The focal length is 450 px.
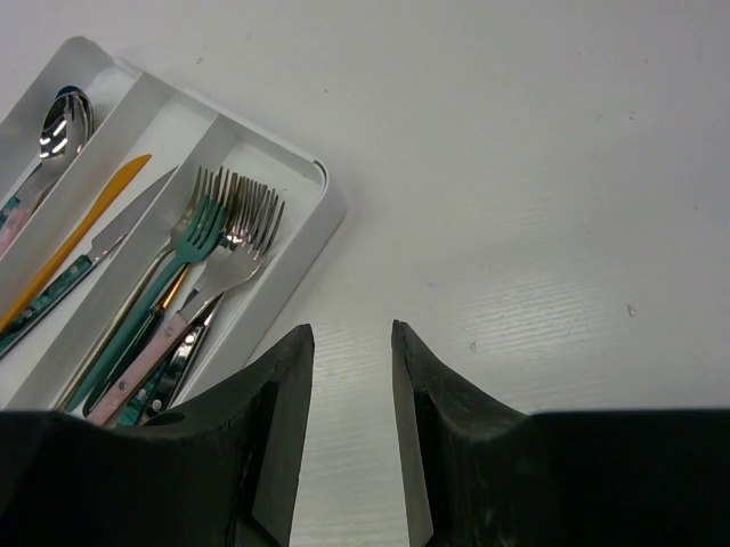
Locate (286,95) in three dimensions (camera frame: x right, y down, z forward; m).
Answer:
(-0.060, -0.136, 0.336)

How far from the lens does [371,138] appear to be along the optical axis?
31.3 centimetres

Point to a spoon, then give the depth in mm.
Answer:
(57,120), 339 mm

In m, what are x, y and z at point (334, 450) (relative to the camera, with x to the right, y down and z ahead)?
(-0.019, 0.104, 0.270)

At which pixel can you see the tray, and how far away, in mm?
(308, 228), 271 mm

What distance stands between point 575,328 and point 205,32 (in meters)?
0.359

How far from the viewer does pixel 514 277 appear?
27.2 centimetres

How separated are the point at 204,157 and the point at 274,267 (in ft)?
0.354

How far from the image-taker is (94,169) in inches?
13.21

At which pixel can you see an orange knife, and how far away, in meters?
(95, 212), 0.340 meters

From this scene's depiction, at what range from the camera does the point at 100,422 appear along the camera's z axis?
0.283 meters

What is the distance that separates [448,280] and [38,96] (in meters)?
0.346

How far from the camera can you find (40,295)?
1.071ft

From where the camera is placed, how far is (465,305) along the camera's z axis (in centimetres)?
27.4

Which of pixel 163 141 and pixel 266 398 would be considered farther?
pixel 163 141

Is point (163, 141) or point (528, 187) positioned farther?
point (163, 141)

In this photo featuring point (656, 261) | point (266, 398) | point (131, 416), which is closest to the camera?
point (266, 398)

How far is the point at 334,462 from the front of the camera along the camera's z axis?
0.268m

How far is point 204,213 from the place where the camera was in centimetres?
31.0

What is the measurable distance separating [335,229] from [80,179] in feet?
0.652
